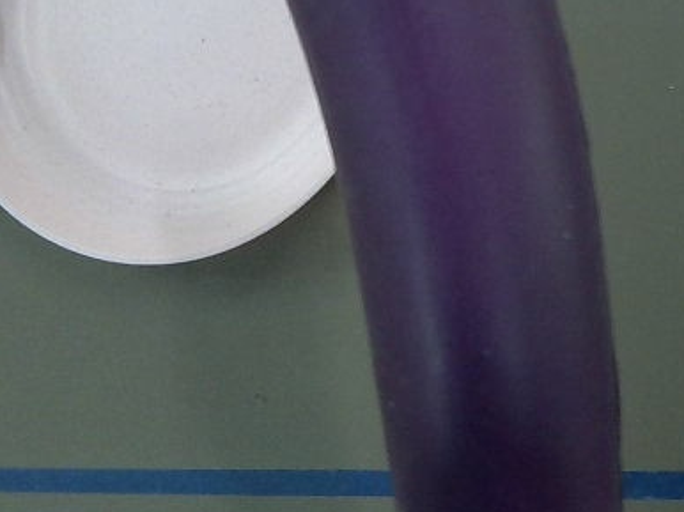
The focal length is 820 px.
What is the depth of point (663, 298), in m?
0.296
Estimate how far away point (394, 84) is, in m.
0.105
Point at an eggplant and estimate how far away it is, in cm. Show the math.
Location: (452, 172)
Edge pixels: (337, 170), (581, 114)
Size in the image = sqrt((581 - 337)**2 + (170 - 114)**2) = 250 px
Real size ~ 3.5 cm
Distance = focal length * real size / size in the image = 820 * 3.5 / 250 = 11.5 cm
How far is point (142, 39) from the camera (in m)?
0.338
